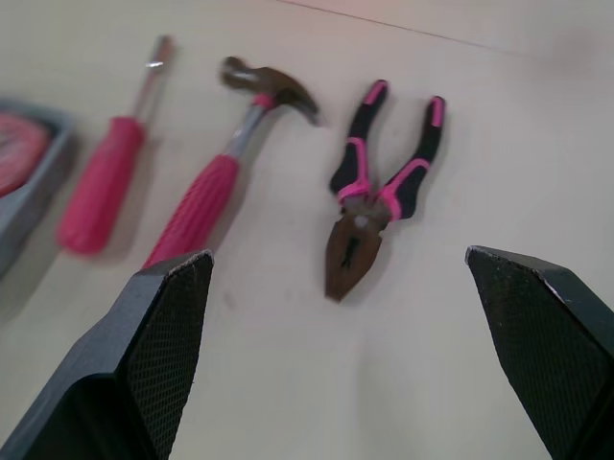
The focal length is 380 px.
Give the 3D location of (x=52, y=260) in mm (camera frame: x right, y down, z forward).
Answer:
(-128, 14, 185)

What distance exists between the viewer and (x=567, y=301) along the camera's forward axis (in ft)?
0.217

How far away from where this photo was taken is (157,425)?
0.217 feet

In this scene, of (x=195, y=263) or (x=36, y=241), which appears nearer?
(x=195, y=263)

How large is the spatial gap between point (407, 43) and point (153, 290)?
27.9 centimetres

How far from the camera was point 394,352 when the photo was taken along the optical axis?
0.175 metres

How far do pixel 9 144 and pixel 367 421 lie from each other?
23.1 cm

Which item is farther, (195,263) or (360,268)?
(360,268)

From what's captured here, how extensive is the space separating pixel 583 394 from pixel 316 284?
13.4cm

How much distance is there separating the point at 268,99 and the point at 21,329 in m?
0.178

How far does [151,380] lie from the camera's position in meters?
0.064

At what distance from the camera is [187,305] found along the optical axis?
0.270 feet

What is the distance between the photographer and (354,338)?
17.7 centimetres

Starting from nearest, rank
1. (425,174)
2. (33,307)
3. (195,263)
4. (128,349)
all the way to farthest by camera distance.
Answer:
(128,349)
(195,263)
(33,307)
(425,174)

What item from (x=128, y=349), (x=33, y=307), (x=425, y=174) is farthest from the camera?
(x=425, y=174)

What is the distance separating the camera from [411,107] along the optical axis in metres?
0.247

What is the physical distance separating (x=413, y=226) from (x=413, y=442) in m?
0.105

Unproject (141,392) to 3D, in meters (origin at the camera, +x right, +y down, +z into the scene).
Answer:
(-0.027, 0.026, 0.061)

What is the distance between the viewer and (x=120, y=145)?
21.0 centimetres

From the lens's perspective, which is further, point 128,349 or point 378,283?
point 378,283

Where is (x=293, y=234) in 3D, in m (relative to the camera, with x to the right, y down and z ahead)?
(-0.008, 0.001, 0.201)

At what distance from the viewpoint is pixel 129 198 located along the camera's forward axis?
0.204 m

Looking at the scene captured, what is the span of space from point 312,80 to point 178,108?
3.56 inches
